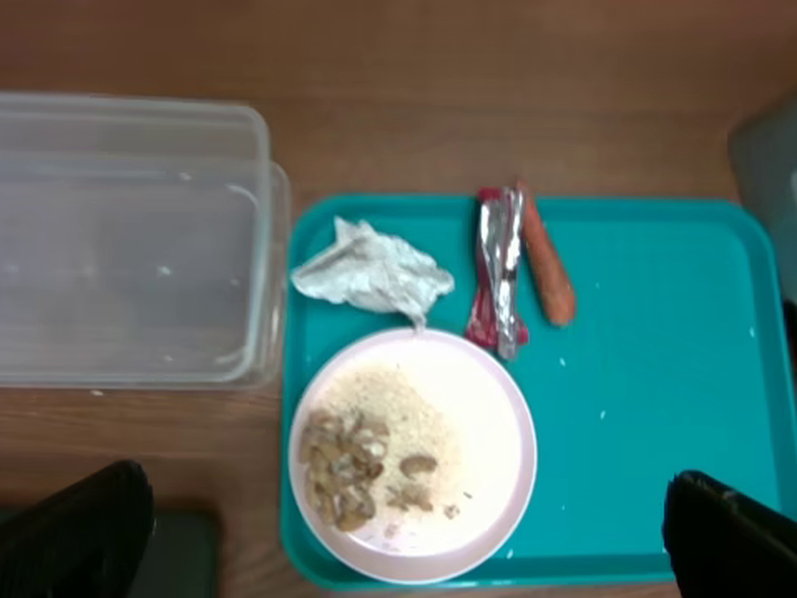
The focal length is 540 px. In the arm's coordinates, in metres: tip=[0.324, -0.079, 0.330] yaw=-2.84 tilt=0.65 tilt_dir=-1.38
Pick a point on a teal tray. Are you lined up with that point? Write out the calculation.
Teal tray: pixel (658, 382)
Where the gripper would land if lowered vertically: (372, 425)
Gap right in the picture ~ 0.237 m
Gap up in the picture ~ 0.034 m
Picture right, in the arm's axes = (cos(yaw), sin(yaw)) = (cos(-2.84), sin(-2.84)) = (-0.955, -0.297)
Picture up, in the arm's axes = (-sin(yaw), cos(yaw)) = (0.297, -0.955)
Move = gap right * picture right + gap up * picture up = 0.237 * (-0.955, -0.297) + 0.034 * (0.297, -0.955) = (-0.216, -0.103) m
Target = tip + move = (0.324, -0.079) + (-0.216, -0.103) = (0.108, -0.182) m
Distance to move = sqrt((-0.216)**2 + (-0.103)**2) = 0.239 m
Lined up (within 0.02 m)? 0.239 >= 0.02, so no
